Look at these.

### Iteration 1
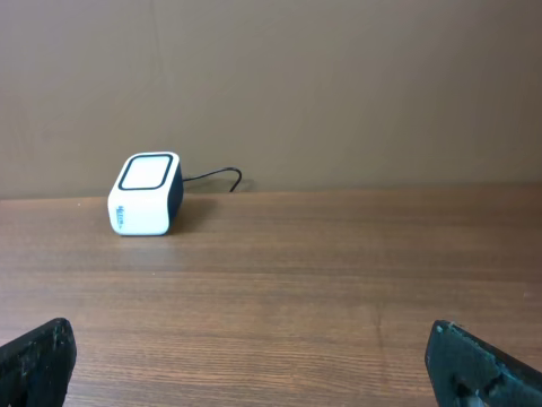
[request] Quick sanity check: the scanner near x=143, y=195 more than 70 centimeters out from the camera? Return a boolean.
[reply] False

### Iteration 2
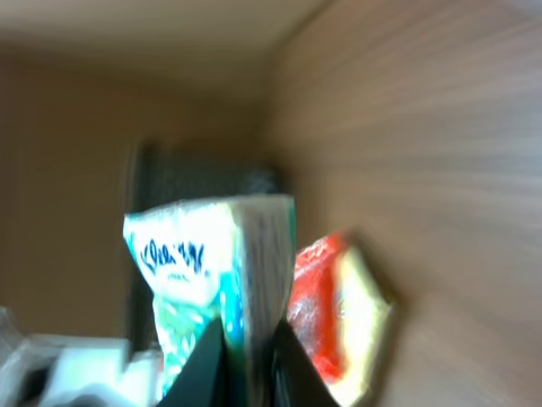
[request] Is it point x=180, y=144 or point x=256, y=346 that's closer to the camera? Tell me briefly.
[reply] Point x=256, y=346 is nearer the lens.
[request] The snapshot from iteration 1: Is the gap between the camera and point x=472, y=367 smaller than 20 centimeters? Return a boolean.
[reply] True
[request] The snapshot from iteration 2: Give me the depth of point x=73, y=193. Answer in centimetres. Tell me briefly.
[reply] It's 72.7 centimeters away.
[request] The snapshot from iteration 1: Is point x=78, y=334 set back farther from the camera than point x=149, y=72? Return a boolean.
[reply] False
